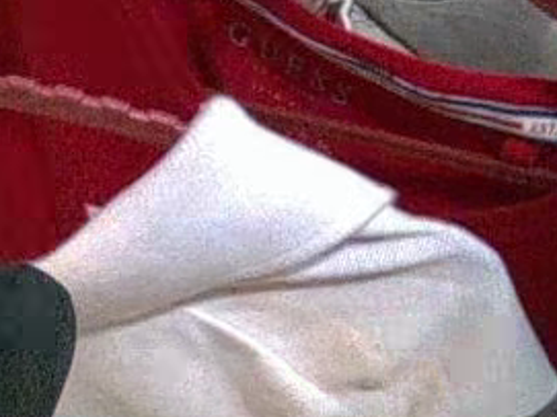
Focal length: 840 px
Query: Along the viewing direction, how far away is the spot at pixel 72,1?
Result: 30.7 cm
Query: The spot at pixel 266,15 closer than the spot at pixel 52,405?
Result: Nope
Query: Distance of the spot at pixel 153,270 from the lens?
Result: 17.4 cm
Query: is the spot at pixel 340,132 further away than 20 cm from cam
Result: Yep
Query: Tell me the distance between the camera and the spot at pixel 381,208.
Result: 19.4 cm
